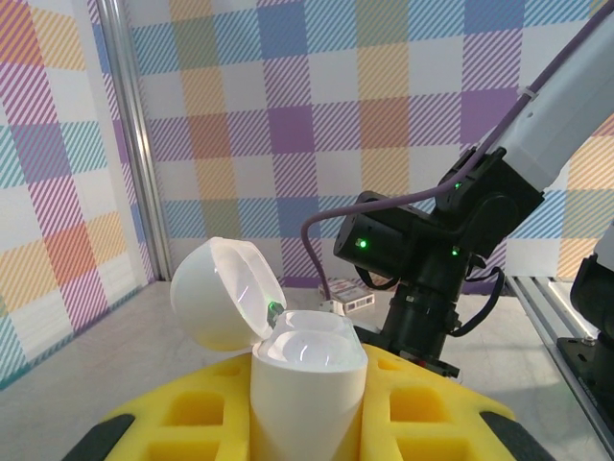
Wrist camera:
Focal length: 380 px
Which one is closer up, point x=27, y=179 or point x=561, y=151?
Answer:
Point x=561, y=151
Report the depth value at point x=458, y=251. (Unit: metres)
Answer:
0.338 m
What's the z-distance of point x=566, y=143 from the camera, in metres?
Answer:
0.304 m
Would you say point x=530, y=240 lies more than 0.5 m from where the camera is? Return a boolean.
Answer:
True
Report the depth value at point x=51, y=52. (Unit: metres)
Answer:
0.620 m
Can you tell how far point x=191, y=276 is from the camera, in metres?
Answer:
0.070 m
how far away is point x=191, y=276 from point x=51, y=52
(Unit: metres)
Answer:
0.744 m
